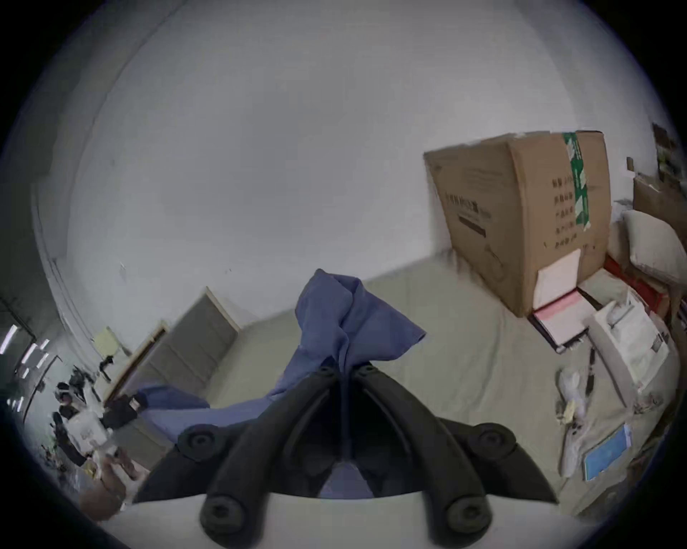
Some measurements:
Can you tell how far the spot at (312, 243) is from the camera?
a) 31.1 centimeters b) 188.7 centimeters c) 103.5 centimeters d) 56.7 centimeters
Answer: c
How far is the spot at (282, 325) located from the spot at (279, 139)?
a) 97.9 centimeters b) 433.7 centimeters c) 206.1 centimeters d) 913.0 centimeters
Answer: a
Need the farther of the spot at (279, 139) and the spot at (189, 292) from the camera.
a) the spot at (189, 292) b) the spot at (279, 139)
Answer: a
If I'm looking through this camera, how far away is the spot at (483, 246)?
a) 59.8 centimeters b) 116.1 centimeters c) 30.8 centimeters
Answer: a
What depth would a depth sensor at the camera report for the spot at (492, 419)?
a) 9.9 centimeters b) 17.0 centimeters c) 5.8 centimeters d) 29.2 centimeters
Answer: d
What is the true 3D distance from the spot at (312, 243) to the spot at (483, 246)?
a) 110.8 centimeters b) 78.6 centimeters
Answer: b
distance from camera to the spot at (359, 216)?
a) 194.1 centimeters b) 47.3 centimeters c) 393.3 centimeters d) 95.8 centimeters
Answer: d
Camera distance of the spot at (282, 325)?
a) 63.7 centimeters b) 109.4 centimeters
Answer: b
